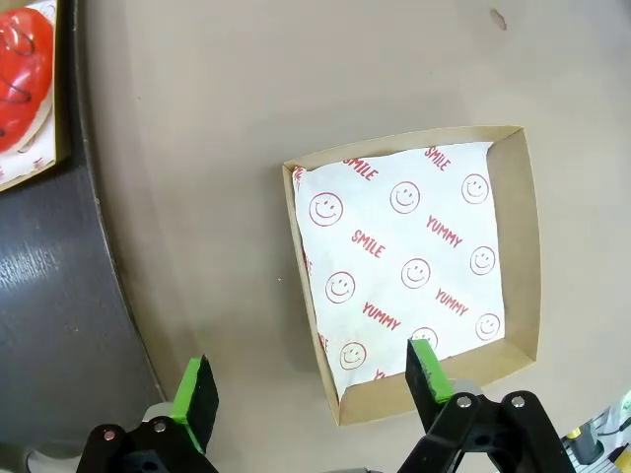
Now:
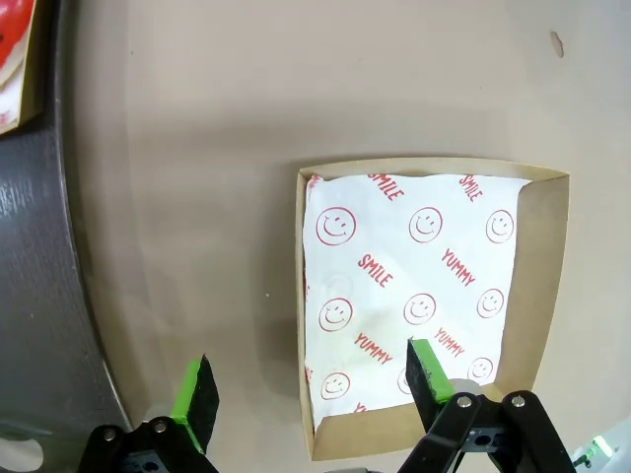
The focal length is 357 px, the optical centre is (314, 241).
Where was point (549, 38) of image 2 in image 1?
[490, 16]
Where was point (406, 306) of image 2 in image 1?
[403, 272]
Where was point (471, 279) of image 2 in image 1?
[459, 240]
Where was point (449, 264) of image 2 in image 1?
[434, 229]
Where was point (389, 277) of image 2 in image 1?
[382, 248]
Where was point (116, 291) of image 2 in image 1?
[151, 294]
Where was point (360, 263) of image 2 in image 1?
[353, 238]
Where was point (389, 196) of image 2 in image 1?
[366, 177]
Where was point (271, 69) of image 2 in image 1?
[252, 91]
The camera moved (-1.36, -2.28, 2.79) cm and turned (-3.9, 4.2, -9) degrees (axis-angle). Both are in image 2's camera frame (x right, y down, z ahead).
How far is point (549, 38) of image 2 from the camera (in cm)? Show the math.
In image 1: (490, 16)
Lens distortion: too large to triangulate
Depth by eye ≈ 15.2 cm
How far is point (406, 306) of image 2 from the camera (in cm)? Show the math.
In image 1: (403, 272)
Lens distortion: small
Without the rotation = (403, 272) rotated by (3.9, -4.2, 9) degrees = (371, 259)
Disparity in y = 259 − 306 = -47 px
Pixels from centre = 259 − 241 = 18 px
Depth = (focal length × move down − pixels from centre × move ahead) / disparity = (357 × (-2.28) − 18 × 2.79) / (-47) = (-813.96 − 50.22) / (-47) = -864.18 / (-47) = 18.4 cm
